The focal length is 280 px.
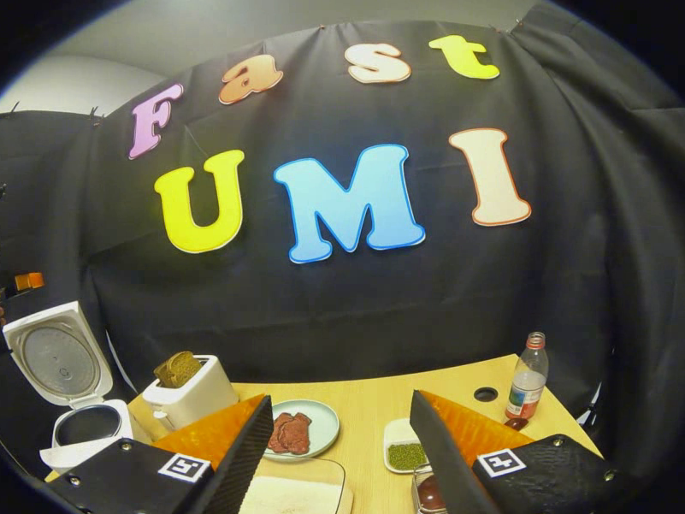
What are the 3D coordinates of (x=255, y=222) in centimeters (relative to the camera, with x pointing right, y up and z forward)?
(-22.6, 10.4, 68.7)

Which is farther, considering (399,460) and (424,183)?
(424,183)

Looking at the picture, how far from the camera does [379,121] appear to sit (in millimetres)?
654

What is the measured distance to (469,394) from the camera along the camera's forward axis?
0.471m

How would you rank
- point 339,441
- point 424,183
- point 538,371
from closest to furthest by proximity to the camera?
point 538,371, point 339,441, point 424,183

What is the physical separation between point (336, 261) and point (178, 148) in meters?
0.639

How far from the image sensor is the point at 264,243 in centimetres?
68.8

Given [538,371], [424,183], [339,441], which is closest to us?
[538,371]

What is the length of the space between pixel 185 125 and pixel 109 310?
2.547 feet

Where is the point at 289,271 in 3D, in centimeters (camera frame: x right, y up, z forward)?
(-13.4, -4.1, 68.7)

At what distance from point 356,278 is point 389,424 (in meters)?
0.392

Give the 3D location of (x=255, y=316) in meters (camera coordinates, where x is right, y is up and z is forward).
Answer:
(-0.236, -0.180, 0.698)

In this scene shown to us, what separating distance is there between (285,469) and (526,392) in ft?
1.405

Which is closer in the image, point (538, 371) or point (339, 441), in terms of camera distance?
point (538, 371)

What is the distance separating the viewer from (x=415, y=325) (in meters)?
0.663

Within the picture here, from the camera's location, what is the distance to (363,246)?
0.669 m

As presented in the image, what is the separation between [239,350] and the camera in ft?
2.320

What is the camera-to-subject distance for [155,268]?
703mm

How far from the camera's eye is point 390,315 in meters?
0.669

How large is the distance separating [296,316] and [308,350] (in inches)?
4.44

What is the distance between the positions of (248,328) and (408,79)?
94.8 centimetres

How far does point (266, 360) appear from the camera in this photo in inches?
27.69

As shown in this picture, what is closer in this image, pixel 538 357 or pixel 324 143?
pixel 538 357
